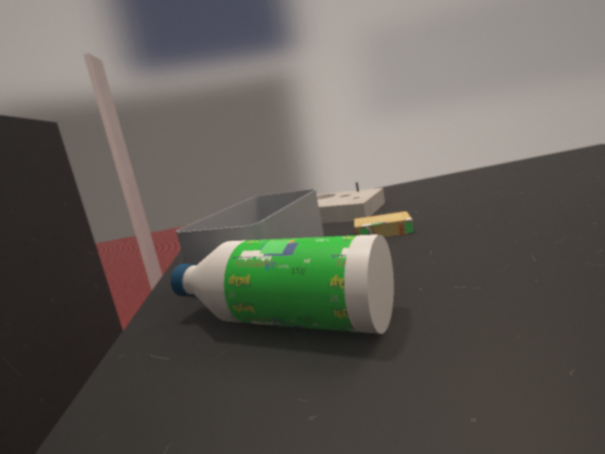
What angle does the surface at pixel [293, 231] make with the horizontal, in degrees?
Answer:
90°
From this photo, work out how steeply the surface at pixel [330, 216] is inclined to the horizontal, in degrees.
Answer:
90°
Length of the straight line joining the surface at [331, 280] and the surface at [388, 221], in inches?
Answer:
10.0in
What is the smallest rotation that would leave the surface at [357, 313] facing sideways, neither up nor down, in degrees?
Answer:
11°
